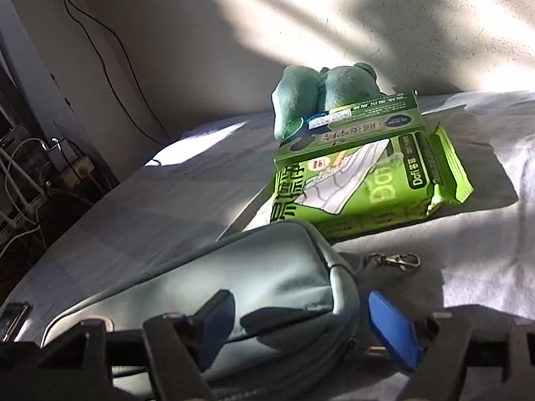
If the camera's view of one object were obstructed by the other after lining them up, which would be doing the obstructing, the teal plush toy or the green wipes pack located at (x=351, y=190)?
the green wipes pack
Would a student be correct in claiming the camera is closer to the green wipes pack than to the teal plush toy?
yes
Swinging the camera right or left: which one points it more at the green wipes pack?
right
